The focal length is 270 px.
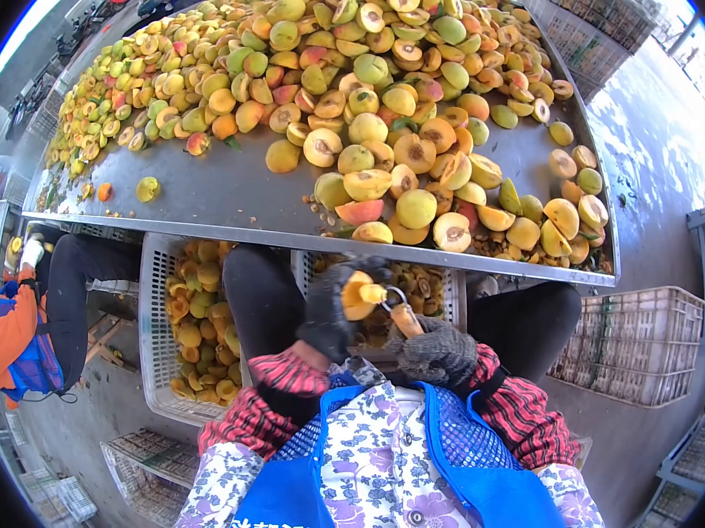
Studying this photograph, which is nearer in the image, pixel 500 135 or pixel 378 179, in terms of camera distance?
pixel 378 179

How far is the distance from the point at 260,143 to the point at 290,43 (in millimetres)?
218

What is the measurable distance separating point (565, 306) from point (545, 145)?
1.210 feet

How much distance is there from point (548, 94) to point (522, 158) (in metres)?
0.221

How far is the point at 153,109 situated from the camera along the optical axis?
47.1 cm

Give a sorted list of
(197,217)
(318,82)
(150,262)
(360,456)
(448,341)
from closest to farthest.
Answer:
(360,456), (448,341), (318,82), (197,217), (150,262)

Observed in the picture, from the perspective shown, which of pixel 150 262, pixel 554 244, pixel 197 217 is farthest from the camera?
pixel 150 262

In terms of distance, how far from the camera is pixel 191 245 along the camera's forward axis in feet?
2.222

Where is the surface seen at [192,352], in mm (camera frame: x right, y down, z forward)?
(-472, 261, 668)

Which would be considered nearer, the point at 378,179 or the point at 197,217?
the point at 378,179

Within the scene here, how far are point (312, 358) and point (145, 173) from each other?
60.3cm

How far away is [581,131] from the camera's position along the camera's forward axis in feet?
1.409

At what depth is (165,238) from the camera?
2.216 ft

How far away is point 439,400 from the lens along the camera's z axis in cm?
25.3

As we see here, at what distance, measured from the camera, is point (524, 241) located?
0.369 metres

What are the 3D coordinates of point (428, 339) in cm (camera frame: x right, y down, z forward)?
(8.3, 8.4, 28.4)

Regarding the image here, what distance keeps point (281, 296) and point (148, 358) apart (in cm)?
53.3

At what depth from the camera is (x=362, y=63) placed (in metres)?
0.400

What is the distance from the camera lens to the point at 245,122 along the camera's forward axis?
45.8 centimetres

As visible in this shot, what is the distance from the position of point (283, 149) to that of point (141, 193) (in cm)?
36.6

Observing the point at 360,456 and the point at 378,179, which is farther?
the point at 378,179

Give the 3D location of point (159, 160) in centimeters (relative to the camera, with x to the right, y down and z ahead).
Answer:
(-47.5, -24.9, 50.5)

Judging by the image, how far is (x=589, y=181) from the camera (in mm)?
378
